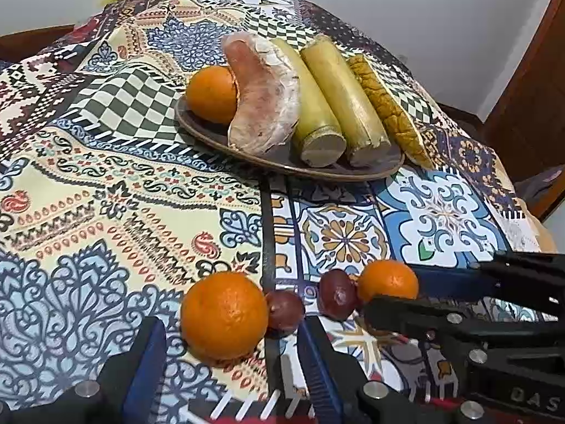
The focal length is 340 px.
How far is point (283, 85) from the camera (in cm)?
19.9
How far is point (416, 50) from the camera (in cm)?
138.7
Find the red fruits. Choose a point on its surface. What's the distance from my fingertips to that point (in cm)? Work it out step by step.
Where the fingertips would meet: at (232, 327), depth ≈ 13.1 cm
Red fruits: at (286, 310), depth ≈ 14.5 cm
Forward = object depth - fingertip depth = 14.5 - 13.1 = 1.4 cm
Right of the fingertips ≈ 2.4 cm
Down from the fingertips ≈ -0.4 cm
Total distance = √(forward² + right² + down²) = √(1.4² + 2.4² + (-0.4)²) = 2.8 cm
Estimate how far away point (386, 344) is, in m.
0.155
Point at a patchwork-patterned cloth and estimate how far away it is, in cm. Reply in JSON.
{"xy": [68, 215], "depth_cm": 16.4}
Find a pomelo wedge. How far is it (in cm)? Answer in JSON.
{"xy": [263, 97], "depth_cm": 20.4}
